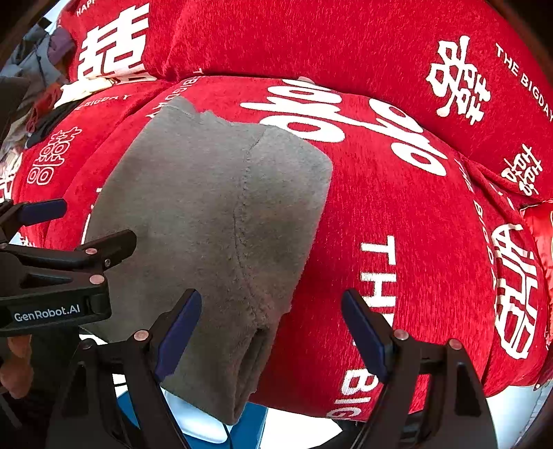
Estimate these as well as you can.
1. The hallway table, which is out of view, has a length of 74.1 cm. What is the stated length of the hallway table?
The stated length of the hallway table is 74.1 cm.
2. Which sits further from the lens, the spot at (382, 296) or the spot at (381, 80)? Return JSON.
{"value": "spot at (381, 80)"}
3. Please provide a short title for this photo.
Grey Cloth on Red Printed Fabric
4. Please tell me whether the spot at (306, 178) or the spot at (279, 268) is farther from the camera. Return JSON.
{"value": "spot at (306, 178)"}
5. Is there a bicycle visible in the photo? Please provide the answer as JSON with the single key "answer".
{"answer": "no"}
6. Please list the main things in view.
Grey cloth, red fabric with white lettering, black gripper parts
7. How much further from the lens than the red cushion near (397, 207) is the spot at (261, 100)? In inches, please. Round it. Return JSON.
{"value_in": 4}
8. Say the depth of the spot at (258, 145). In inches, please. Round it. Return JSON.
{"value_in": 7}
